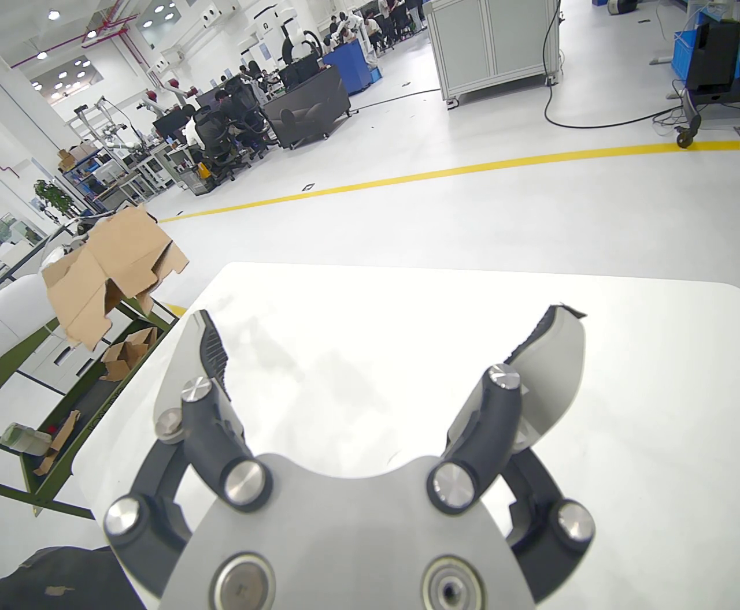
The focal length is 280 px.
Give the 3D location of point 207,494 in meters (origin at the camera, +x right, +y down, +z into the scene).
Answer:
(-0.221, 0.291, 0.373)

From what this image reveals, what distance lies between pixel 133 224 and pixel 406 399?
0.422m

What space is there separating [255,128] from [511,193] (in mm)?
2622

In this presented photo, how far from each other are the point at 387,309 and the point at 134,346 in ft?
3.148

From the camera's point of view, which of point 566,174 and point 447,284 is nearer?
point 447,284

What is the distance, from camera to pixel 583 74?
2.114 metres

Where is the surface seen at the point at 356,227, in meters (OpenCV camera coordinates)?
(-0.047, -0.408, 1.780)

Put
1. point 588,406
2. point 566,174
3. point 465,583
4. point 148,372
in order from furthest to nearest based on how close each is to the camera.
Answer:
point 566,174, point 148,372, point 588,406, point 465,583

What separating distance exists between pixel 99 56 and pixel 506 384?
6.393 meters

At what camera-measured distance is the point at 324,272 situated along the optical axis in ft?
1.978

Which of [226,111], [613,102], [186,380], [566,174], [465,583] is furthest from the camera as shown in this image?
[226,111]

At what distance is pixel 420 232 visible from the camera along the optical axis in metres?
1.541

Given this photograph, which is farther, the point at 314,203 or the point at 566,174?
the point at 314,203

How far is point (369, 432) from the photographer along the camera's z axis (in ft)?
1.134

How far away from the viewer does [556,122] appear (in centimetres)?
178.1

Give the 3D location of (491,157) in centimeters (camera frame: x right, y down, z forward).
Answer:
(84.4, -87.8, 178.8)

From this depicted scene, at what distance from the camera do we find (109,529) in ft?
0.177

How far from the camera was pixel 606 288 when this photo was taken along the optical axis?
0.337 meters

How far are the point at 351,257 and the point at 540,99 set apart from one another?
2076 mm

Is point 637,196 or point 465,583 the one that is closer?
point 465,583

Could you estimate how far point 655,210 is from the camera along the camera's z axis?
104.9cm

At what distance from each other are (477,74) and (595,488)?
2.746 metres

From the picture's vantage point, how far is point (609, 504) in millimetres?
215
